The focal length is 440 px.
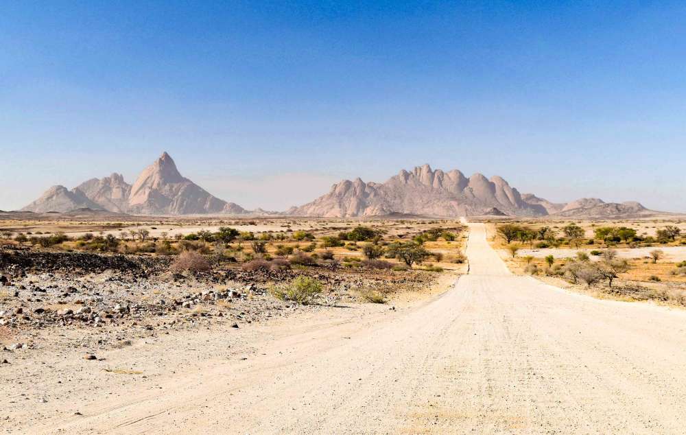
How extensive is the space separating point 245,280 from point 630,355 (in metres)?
16.9

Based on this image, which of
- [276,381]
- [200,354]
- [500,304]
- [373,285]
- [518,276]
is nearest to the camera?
[276,381]

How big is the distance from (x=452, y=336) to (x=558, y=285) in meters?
20.2

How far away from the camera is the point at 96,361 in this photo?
8.91m

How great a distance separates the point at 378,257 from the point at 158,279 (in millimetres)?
26796

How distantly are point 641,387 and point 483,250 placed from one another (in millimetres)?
55288

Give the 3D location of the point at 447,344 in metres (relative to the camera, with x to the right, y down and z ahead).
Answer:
(2.73, 3.30, 11.46)

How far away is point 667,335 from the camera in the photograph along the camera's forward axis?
12859 millimetres

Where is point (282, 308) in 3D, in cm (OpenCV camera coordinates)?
(-222, 332, 1605)

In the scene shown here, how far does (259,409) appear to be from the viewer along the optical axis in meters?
6.89

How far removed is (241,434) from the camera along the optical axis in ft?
19.7

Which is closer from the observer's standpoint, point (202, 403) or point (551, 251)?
point (202, 403)

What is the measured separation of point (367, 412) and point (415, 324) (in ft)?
24.5

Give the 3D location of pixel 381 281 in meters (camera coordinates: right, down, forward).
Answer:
(2.31, 3.82, 26.20)

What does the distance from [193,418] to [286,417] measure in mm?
1360

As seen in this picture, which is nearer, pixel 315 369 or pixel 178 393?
pixel 178 393

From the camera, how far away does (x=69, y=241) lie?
173ft

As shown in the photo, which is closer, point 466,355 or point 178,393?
point 178,393

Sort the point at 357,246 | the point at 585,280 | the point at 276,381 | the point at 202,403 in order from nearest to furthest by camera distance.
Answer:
the point at 202,403 → the point at 276,381 → the point at 585,280 → the point at 357,246

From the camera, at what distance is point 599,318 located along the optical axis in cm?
1575

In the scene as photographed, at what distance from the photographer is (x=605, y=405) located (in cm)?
738

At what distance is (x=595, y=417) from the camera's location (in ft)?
22.6

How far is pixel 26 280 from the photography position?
57.4 ft
